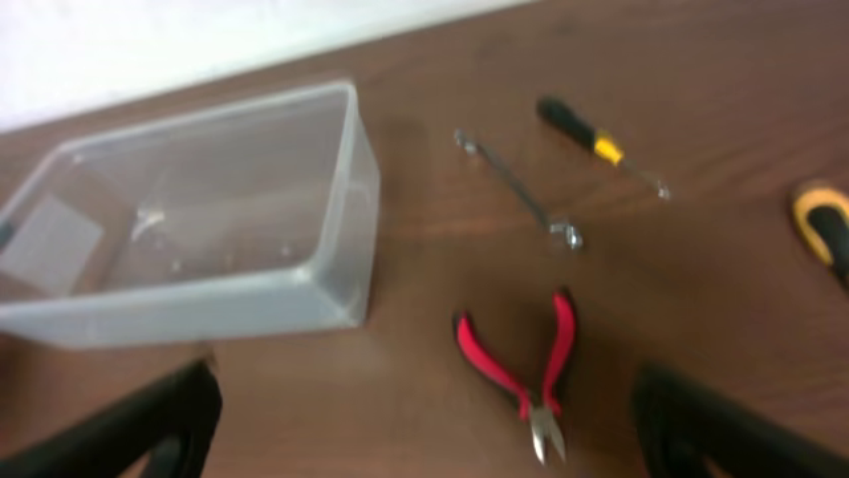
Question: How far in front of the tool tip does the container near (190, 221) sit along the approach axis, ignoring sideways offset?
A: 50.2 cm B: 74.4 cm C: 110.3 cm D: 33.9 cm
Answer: D

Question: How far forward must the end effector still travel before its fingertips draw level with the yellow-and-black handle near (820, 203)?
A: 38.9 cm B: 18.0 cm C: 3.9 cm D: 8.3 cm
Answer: B

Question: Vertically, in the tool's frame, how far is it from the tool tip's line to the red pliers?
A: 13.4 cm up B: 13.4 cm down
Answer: B

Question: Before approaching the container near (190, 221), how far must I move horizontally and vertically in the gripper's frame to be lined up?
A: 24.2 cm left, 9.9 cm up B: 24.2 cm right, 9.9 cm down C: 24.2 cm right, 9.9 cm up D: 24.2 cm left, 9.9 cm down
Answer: D

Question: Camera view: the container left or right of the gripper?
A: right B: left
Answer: B

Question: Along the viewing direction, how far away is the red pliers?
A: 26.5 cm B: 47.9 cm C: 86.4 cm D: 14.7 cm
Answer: A

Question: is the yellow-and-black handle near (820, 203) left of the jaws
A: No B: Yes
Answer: A

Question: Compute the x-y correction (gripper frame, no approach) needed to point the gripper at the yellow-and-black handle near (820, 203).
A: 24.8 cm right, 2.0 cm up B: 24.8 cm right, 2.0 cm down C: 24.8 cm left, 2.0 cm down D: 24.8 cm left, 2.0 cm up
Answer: B

